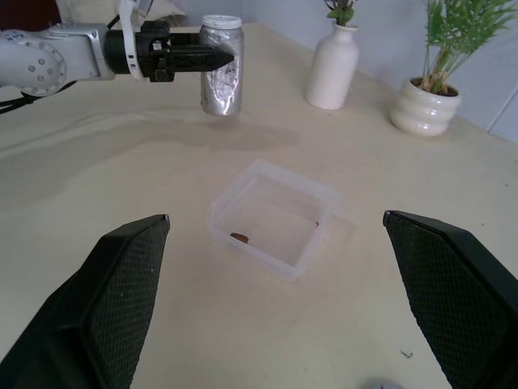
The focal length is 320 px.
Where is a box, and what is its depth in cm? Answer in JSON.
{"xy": [274, 215], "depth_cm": 36.4}
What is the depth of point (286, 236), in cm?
34.2
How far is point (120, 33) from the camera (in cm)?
33.6
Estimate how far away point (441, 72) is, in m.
0.54
